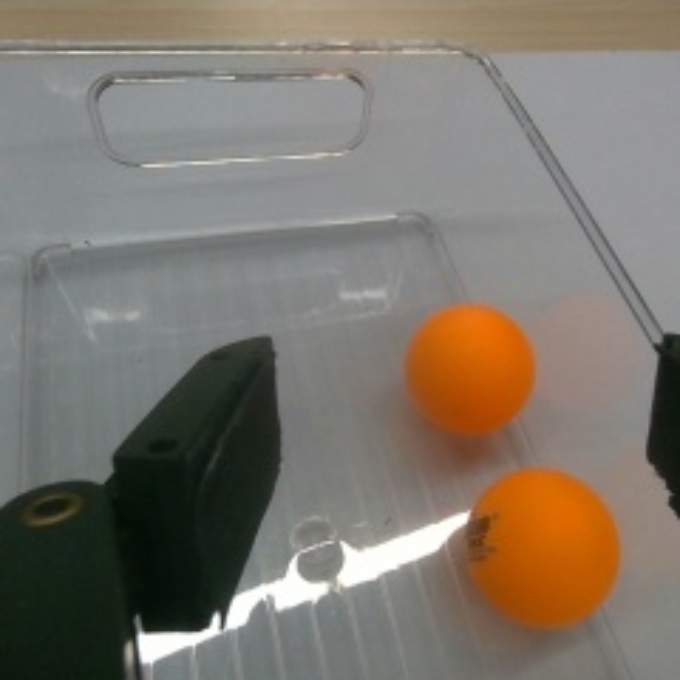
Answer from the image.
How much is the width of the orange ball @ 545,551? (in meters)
0.039 meters
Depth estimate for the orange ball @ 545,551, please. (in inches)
5.8 inches
